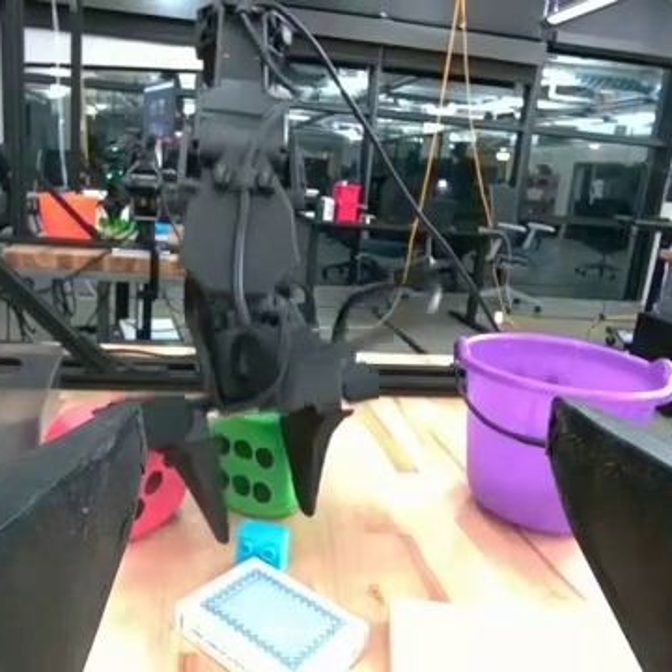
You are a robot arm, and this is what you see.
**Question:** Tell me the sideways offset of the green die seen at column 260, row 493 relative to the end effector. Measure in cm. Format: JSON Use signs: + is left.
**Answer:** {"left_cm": 4.1}

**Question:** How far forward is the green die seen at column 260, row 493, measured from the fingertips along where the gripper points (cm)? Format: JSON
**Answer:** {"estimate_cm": 30.5}

